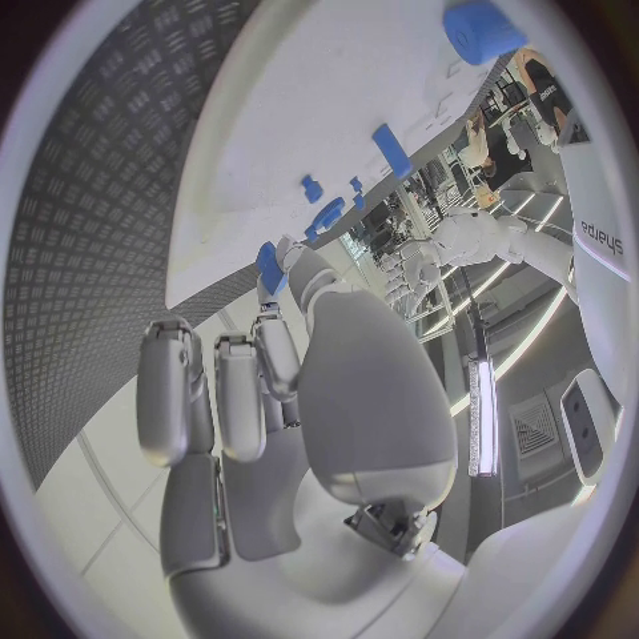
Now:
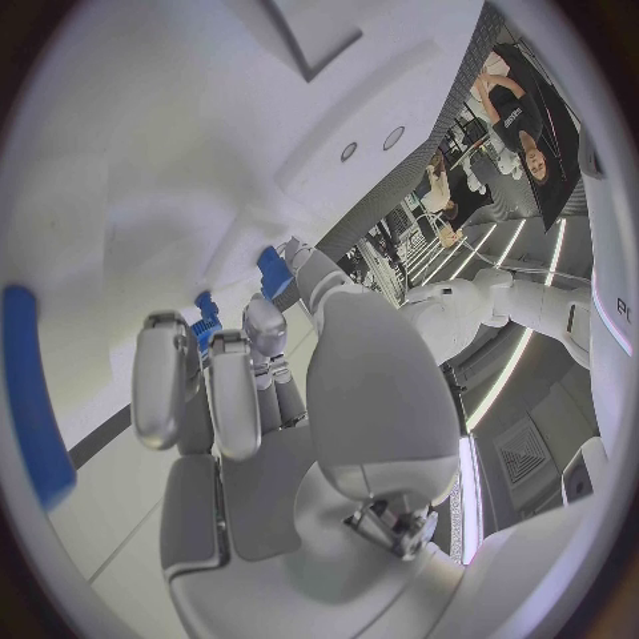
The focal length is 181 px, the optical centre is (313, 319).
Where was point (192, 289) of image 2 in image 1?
[356, 171]
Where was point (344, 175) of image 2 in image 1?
[420, 134]
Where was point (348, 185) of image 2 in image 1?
[419, 139]
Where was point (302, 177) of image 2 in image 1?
[409, 134]
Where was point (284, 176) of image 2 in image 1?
[405, 132]
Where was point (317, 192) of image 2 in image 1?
[409, 140]
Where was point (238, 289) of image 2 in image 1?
hidden
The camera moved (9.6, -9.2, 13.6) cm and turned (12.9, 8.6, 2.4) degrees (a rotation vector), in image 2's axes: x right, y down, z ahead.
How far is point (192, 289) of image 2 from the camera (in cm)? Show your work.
In image 1: (356, 171)
Lens distortion: too large to triangulate
Estimated depth ≈ 10.2 cm
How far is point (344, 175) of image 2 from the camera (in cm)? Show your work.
In image 1: (420, 134)
Lens distortion: too large to triangulate
Estimated depth ≈ 11.9 cm
